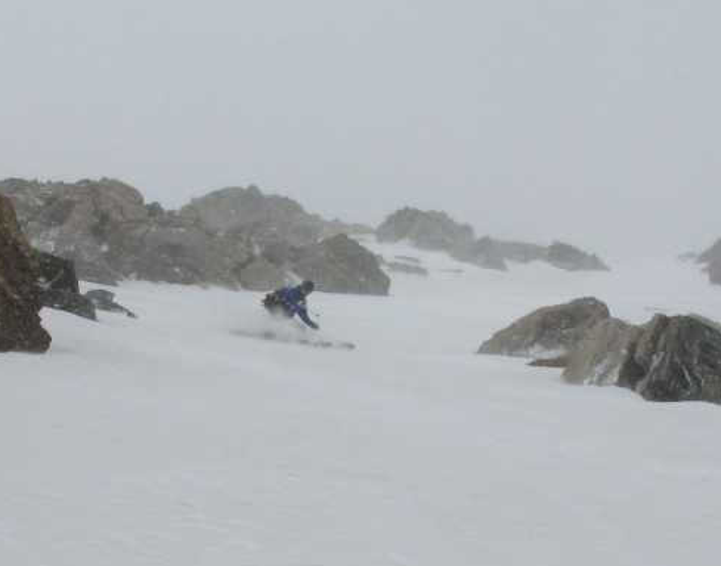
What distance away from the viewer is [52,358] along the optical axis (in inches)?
349

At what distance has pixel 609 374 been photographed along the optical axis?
40.6ft

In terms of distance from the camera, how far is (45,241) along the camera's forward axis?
29907 millimetres

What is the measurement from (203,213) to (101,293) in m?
43.3

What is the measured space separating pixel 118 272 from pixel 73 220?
371 centimetres

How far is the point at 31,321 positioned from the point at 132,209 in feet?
87.6

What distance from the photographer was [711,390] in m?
11.6

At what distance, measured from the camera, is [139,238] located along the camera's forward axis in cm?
3083

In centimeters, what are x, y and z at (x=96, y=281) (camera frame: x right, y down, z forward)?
(-899, -5, 2502)

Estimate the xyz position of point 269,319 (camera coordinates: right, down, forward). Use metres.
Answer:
(-1.96, 0.79, 15.94)

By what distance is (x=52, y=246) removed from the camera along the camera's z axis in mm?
29367

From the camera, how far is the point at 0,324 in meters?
8.76

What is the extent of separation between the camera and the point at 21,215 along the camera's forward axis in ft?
103

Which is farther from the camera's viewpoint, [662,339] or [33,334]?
[662,339]

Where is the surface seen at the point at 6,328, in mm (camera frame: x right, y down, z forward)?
(-4271, 551, 8805)

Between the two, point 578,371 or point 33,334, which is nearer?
point 33,334

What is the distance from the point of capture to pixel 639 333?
12.7m

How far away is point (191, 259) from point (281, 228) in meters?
28.8

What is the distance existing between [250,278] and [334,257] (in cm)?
614

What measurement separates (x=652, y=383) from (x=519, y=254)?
51381mm
